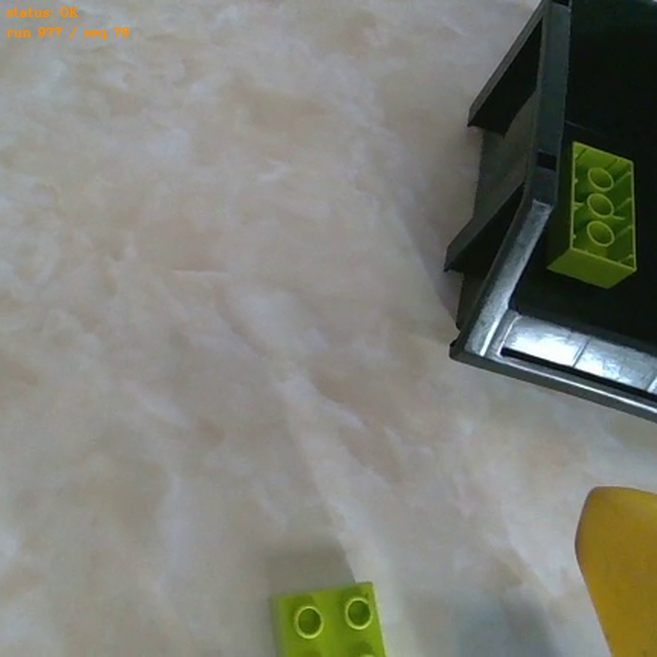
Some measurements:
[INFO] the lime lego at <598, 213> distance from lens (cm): 27.1
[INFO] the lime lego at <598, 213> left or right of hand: right
